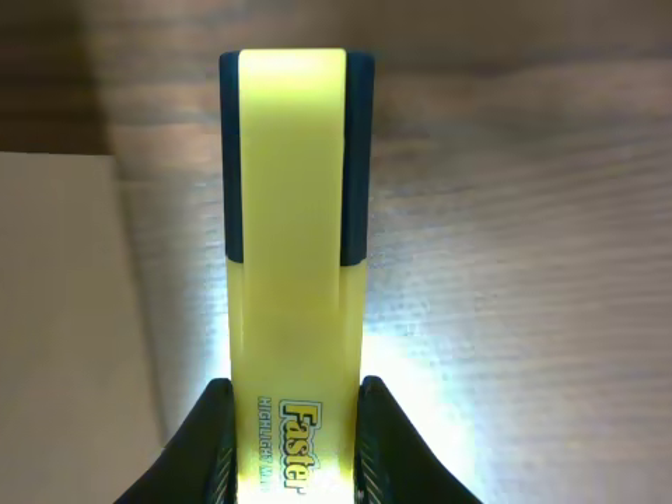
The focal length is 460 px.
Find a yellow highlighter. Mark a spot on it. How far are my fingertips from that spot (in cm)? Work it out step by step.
Where the fingertips would meet: pixel (290, 417), depth ≈ 9.5 cm
Yellow highlighter: pixel (297, 91), depth ≈ 6.7 cm
Forward = object depth - fingertip depth = 6.7 - 9.5 = -2.8 cm
Right of the fingertips ≈ 0.1 cm
Down from the fingertips ≈ -5.8 cm
Total distance = √(forward² + right² + down²) = √((-2.8)² + 0.1² + (-5.8)²) = 6.4 cm
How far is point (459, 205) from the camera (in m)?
0.151
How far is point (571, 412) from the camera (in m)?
0.160
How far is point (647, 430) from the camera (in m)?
0.157
